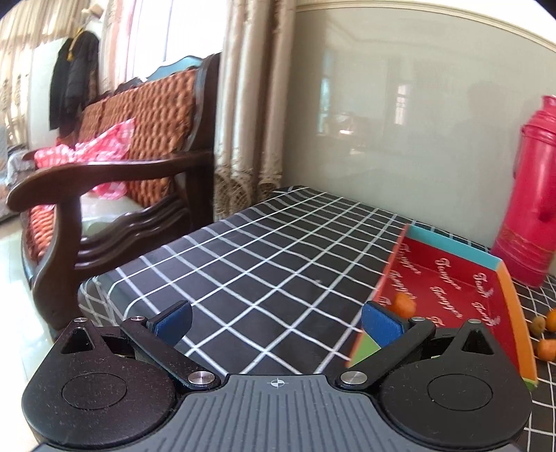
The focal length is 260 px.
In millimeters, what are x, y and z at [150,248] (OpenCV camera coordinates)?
(-334, 19, 624)

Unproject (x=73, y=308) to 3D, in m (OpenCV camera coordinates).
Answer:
(-0.489, 0.163, 0.463)

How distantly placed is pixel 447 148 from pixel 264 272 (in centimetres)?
47.1

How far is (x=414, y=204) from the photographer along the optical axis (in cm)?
53.1

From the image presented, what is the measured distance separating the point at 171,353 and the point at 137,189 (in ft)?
2.892

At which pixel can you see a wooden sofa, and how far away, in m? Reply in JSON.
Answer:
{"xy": [115, 181], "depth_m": 0.465}

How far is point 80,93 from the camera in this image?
3.966 feet

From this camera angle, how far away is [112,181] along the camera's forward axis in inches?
18.08

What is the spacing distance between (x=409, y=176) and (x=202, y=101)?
57.3 cm

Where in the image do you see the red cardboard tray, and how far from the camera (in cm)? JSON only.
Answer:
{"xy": [448, 278], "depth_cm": 31.4}

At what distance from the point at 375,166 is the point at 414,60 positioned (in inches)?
11.04

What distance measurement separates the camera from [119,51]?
3.556 feet

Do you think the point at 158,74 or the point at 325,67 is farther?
the point at 158,74

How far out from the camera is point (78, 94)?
119.9 centimetres

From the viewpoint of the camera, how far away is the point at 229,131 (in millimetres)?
578

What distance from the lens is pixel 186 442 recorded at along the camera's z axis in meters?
0.038

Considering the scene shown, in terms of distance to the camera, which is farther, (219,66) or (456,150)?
(219,66)

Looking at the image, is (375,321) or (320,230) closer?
(375,321)

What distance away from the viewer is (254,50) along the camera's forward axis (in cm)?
48.2
